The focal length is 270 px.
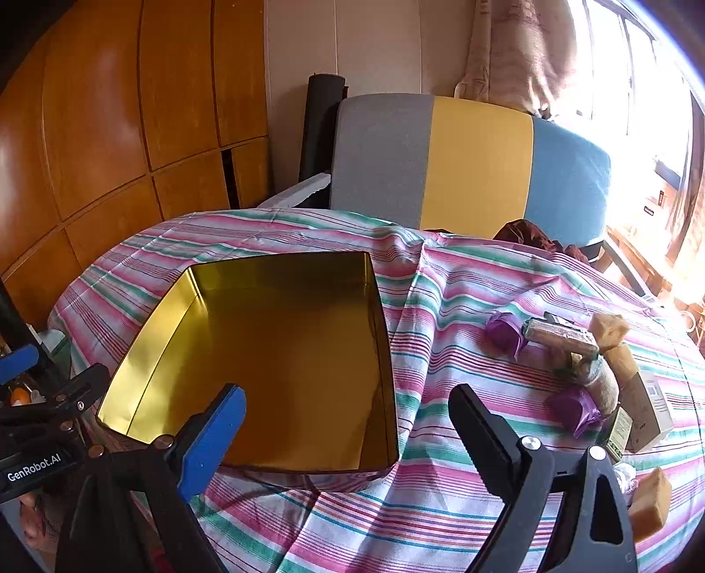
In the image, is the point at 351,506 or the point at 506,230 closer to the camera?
the point at 351,506

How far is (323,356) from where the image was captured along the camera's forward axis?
29.0cm

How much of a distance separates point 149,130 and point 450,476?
117.5 centimetres

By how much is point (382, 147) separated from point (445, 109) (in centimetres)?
28.6

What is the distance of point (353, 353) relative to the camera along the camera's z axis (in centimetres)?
29.2

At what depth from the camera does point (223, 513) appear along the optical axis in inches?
6.11

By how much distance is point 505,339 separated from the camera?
274mm

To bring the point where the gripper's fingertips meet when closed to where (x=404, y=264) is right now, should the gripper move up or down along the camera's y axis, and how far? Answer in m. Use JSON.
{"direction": "up", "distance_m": 0.102}

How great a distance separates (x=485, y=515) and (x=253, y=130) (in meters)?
1.55

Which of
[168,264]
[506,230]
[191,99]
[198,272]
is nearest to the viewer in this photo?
[198,272]

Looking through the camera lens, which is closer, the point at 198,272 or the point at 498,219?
the point at 198,272

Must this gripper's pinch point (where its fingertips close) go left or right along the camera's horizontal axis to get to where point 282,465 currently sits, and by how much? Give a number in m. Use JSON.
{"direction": "left", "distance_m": 0.055}

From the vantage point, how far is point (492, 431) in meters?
0.07

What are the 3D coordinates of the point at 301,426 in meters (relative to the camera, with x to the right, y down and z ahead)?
(-0.041, 0.107, 0.227)

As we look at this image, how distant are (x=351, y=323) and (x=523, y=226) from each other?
1.917ft

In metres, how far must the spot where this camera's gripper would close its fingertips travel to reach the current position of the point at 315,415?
0.13

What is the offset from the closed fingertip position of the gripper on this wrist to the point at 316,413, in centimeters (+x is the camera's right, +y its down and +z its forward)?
(-2.9, 6.1, 10.9)

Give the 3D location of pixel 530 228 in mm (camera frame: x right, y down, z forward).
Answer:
(489, -213, 579)

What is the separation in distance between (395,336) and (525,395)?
16.7cm

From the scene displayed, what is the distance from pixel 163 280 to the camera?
1.408ft

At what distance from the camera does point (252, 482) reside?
0.591ft

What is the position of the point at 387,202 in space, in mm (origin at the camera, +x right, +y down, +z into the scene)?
(152, -400, 957)

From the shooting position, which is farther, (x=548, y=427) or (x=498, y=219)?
(x=498, y=219)

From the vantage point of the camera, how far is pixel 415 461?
0.645ft

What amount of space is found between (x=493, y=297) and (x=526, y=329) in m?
0.11

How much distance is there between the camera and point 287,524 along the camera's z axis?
154 millimetres

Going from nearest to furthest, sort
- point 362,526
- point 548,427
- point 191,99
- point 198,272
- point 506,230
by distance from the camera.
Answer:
point 362,526 → point 548,427 → point 198,272 → point 506,230 → point 191,99
